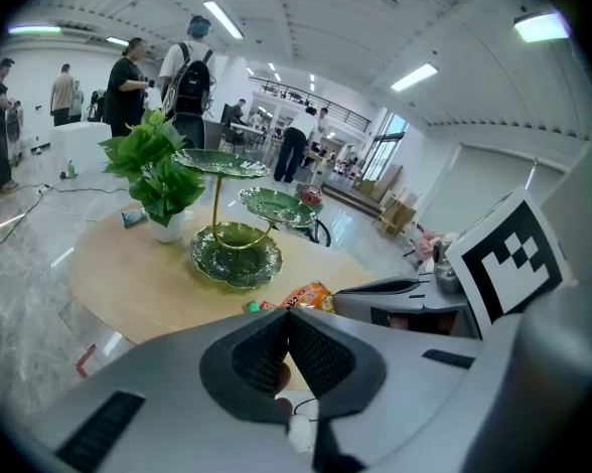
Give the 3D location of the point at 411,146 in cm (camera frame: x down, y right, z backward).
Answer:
(-249.3, 327.5, -333.8)

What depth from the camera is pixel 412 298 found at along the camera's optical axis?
0.099 metres

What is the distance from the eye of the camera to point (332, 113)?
426.0 centimetres

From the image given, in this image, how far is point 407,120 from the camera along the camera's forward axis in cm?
274.6

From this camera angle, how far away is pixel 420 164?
3.002 metres

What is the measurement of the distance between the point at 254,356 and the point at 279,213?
0.341 meters

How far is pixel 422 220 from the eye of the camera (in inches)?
113.99

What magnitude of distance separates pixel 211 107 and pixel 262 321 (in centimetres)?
511.4

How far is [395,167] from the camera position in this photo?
3.725m

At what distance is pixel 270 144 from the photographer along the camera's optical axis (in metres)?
3.193

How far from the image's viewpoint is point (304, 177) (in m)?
3.637

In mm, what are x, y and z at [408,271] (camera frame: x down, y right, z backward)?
(530, 1690, -2001)

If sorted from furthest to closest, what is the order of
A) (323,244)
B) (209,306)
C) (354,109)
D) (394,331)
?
1. (354,109)
2. (323,244)
3. (209,306)
4. (394,331)

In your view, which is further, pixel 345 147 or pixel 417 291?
pixel 345 147

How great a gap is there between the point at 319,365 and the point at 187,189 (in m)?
0.408

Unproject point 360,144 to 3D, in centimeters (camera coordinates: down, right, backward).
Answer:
(-335.5, 241.6, -484.7)

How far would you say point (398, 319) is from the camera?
9.8 cm

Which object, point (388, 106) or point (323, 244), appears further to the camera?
point (388, 106)

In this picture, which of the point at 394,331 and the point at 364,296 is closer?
the point at 394,331

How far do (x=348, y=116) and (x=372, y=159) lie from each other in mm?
1765

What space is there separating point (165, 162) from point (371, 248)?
7.661 ft

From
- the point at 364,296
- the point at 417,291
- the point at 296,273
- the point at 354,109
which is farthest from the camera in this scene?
the point at 354,109

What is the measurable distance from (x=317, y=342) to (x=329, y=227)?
6.802ft
